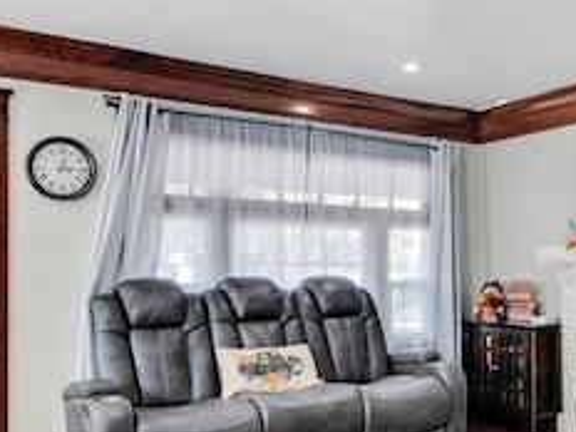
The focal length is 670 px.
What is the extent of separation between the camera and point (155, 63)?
4.32 metres

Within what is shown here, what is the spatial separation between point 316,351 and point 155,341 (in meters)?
0.99

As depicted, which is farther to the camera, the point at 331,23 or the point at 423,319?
the point at 423,319

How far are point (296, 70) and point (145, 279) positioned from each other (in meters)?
1.63

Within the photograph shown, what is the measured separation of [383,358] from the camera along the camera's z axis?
431 cm

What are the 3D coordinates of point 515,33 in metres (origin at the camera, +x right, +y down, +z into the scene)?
(1.25, -0.98, 3.59)

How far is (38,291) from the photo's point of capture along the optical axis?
4.07 metres

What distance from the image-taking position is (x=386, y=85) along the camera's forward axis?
15.6 ft

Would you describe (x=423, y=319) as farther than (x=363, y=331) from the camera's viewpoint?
Yes

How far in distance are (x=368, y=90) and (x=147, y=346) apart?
7.79ft

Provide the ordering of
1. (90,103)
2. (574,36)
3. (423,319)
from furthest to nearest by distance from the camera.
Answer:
(423,319) > (90,103) > (574,36)

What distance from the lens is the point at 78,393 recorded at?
3499mm

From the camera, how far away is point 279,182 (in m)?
4.72

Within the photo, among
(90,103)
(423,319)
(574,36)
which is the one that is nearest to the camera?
(574,36)

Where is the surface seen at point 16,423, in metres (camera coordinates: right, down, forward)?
(-1.48, 1.17, 3.96)

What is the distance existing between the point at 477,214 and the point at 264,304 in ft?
7.39

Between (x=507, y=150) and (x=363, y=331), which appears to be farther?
(x=507, y=150)

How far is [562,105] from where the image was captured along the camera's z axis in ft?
15.3

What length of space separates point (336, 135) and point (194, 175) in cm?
110

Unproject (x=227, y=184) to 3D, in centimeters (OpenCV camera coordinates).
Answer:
(-36, -19, 456)

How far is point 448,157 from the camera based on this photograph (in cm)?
532

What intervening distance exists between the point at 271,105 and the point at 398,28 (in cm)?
132

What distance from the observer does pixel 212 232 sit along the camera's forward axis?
14.7ft
